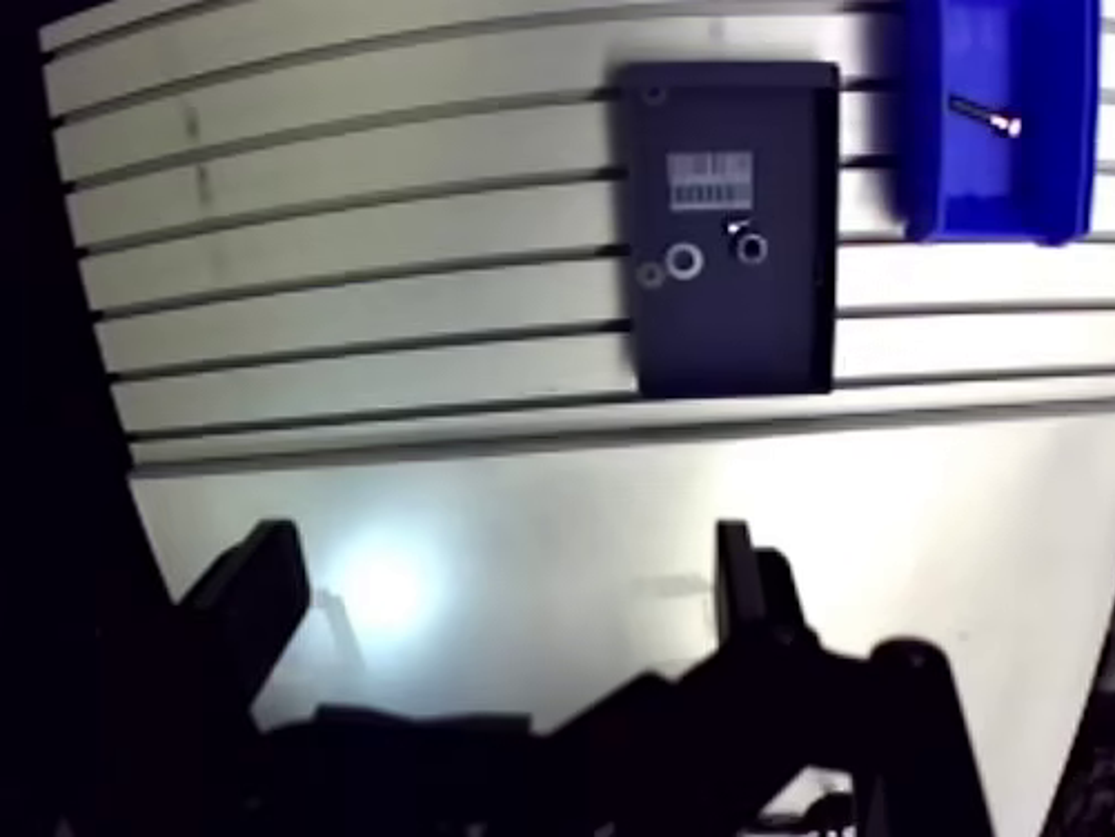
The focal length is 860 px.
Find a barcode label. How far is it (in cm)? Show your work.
Position in the image: (708, 174)
Opposite edges: (668, 181), (753, 181)
Span in pixels = 753 − 668 = 85 px
True span ≈ 5.2 cm
Depth = focal length × true span ÷ span in pixels = 860 × 5.2 ÷ 85 = 52.6 cm
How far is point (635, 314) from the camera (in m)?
0.53
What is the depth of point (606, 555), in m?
0.61
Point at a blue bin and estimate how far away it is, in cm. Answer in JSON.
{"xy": [995, 188], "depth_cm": 51.0}
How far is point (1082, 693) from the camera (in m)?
0.69
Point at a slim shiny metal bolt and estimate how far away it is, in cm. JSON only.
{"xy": [1004, 123], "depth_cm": 48.3}
